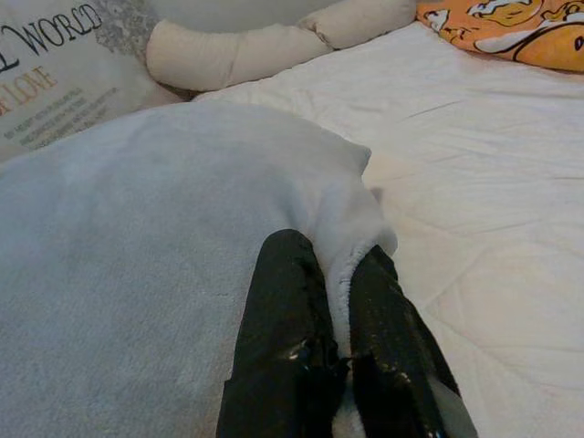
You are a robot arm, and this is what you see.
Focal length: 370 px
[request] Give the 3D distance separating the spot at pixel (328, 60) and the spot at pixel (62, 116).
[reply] about 61.5 cm
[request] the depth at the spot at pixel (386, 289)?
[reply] about 6.8 cm
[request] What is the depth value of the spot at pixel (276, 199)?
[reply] about 11.5 cm
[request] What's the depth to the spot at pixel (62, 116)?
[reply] about 75.0 cm
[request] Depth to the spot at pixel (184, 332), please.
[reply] about 8.7 cm
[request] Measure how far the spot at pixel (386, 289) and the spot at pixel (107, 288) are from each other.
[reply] about 7.2 cm
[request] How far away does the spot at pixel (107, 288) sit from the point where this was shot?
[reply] about 9.7 cm
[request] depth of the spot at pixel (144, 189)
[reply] about 12.6 cm
